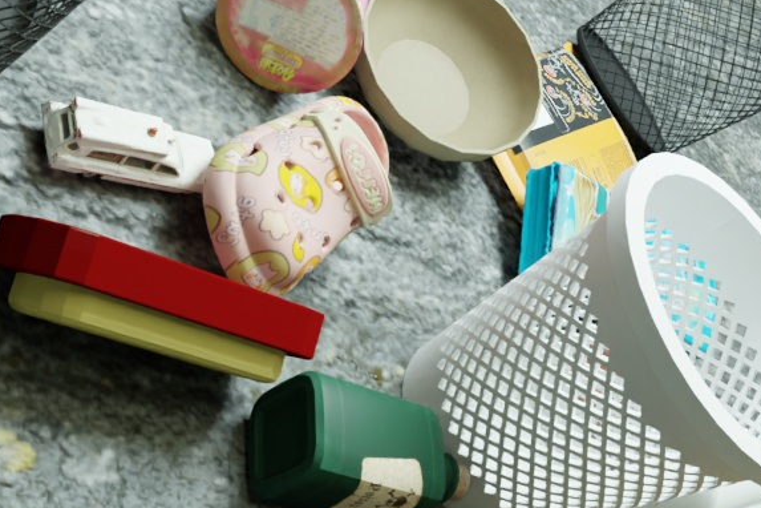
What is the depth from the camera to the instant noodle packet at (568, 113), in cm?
101.4
